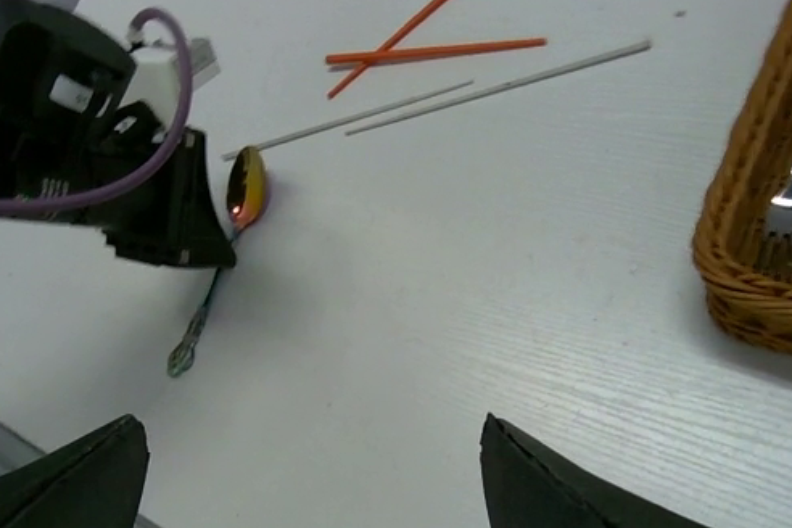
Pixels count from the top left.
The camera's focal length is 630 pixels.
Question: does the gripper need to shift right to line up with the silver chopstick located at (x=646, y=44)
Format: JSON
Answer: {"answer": true}

